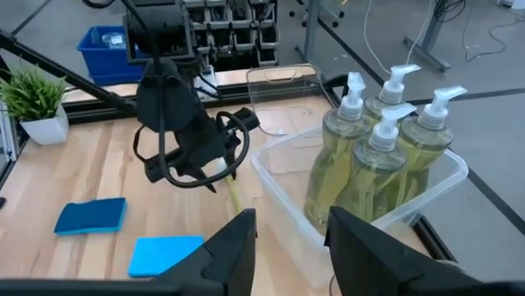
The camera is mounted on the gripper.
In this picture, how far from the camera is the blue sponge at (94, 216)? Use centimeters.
50.6 centimeters

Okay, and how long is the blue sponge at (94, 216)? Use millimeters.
111 millimeters

